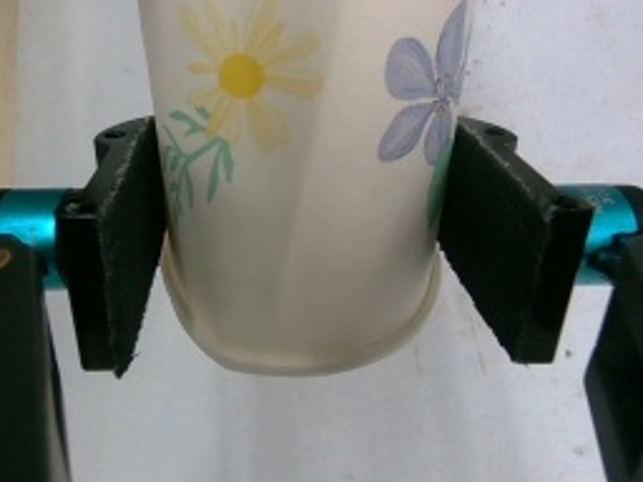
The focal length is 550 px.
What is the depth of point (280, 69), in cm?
8.0
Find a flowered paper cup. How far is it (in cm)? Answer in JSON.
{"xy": [315, 101], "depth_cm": 8.2}
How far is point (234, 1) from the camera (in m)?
0.078
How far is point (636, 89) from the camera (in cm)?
23.9
